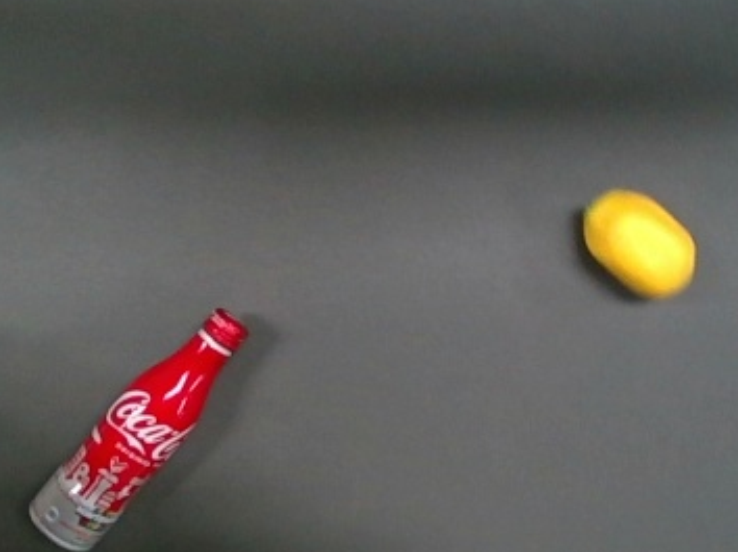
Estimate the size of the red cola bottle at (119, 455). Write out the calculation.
Actual size: about 19.6 cm
Edges: (48, 539), (236, 320)
Size in the image = sqrt((236 - 48)^2 + (539 - 320)^2) = 289 px
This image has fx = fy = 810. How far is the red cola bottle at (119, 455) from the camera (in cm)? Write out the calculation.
Depth = focal length * actual size / size in the image = 810 * 19.6 / 289 = 54.9 cm
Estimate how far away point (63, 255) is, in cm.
57.4
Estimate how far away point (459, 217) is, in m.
0.57
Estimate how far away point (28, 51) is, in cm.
56.7
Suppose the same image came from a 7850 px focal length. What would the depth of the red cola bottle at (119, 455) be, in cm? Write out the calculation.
Depth = focal length * actual size / size in the image = 7850 * 19.6 / 289 = 532.4 cm
